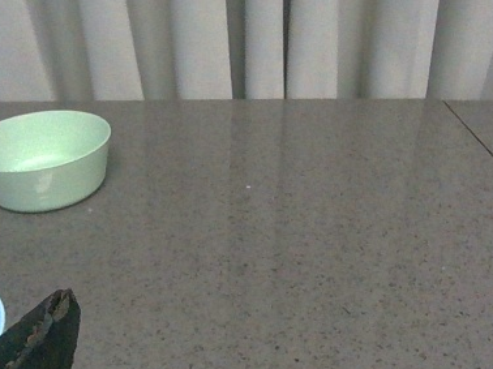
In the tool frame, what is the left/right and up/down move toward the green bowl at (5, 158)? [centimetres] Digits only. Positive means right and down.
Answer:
-21.2, 14.4
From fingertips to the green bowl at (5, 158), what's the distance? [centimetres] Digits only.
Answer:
42.4
